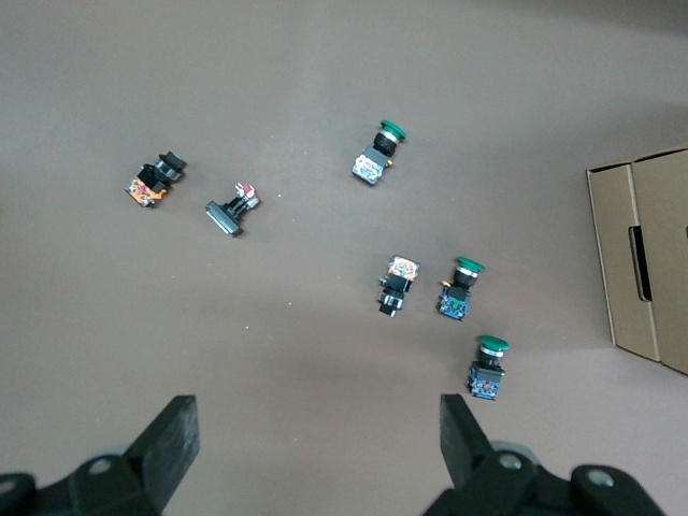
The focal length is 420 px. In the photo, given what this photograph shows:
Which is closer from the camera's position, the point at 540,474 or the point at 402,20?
the point at 540,474

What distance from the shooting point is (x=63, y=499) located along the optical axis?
0.10 metres

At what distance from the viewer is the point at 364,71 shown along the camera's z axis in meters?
0.54

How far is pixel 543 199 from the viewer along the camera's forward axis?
0.54 meters

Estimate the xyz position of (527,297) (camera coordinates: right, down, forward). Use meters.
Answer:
(0.240, 0.050, 0.550)

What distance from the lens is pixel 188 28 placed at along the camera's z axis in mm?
541

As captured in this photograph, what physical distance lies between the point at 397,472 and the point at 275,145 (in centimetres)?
47.3

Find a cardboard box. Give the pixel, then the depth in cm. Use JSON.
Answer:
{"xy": [645, 259], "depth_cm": 46.1}

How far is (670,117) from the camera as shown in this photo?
530mm

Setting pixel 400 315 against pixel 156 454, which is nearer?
pixel 156 454

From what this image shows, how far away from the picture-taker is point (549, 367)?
1.819ft

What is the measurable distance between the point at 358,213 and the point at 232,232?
0.17m

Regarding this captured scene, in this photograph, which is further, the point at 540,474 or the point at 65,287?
the point at 65,287

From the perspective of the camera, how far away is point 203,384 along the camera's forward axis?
1.868 feet

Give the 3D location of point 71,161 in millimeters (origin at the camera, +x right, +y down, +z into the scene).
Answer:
(-371, -132, 555)

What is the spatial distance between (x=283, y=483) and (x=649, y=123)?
685 mm

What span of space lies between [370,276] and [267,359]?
18.0cm

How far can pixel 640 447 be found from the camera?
55.7cm
